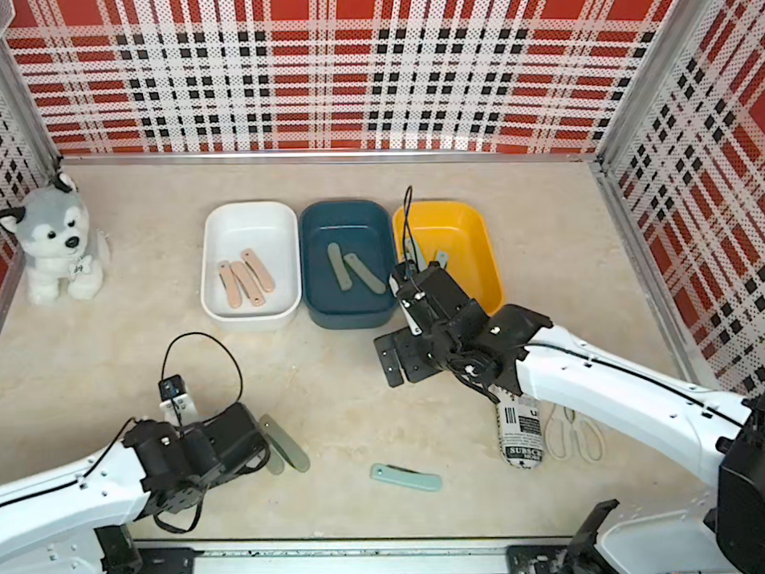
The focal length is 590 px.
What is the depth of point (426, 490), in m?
0.821
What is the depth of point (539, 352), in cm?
55.9
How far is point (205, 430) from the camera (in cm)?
65.1
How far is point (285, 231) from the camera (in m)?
1.090
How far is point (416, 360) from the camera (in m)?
0.759
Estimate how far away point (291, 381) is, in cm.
92.2
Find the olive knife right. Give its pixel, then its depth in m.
(376, 285), 1.032 m
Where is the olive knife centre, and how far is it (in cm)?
(335, 252), 107.6 cm
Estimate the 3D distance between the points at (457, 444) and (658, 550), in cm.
32.8
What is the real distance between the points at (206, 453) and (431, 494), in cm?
36.6
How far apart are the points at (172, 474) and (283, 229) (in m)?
0.562
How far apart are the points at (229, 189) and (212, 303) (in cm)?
27.3
